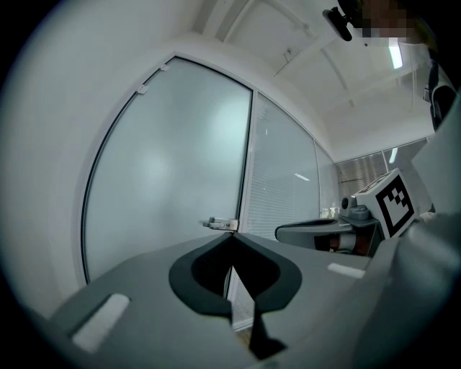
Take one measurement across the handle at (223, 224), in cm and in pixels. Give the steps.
Actual span ≈ 19.8 cm
Edges: (203, 222), (237, 226)
Span in pixels = √((237 - 203)² + (226 - 222)²) = 34 px
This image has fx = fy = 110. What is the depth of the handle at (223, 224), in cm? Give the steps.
Depth = focal length × actual span / span in pixels = 110 × 19.8 / 34 = 64.1 cm
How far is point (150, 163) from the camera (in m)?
0.48
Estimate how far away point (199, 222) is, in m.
0.56
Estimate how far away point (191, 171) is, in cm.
57.5
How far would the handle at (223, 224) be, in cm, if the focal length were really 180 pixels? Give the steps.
Depth = focal length × actual span / span in pixels = 180 × 19.8 / 34 = 104.8 cm
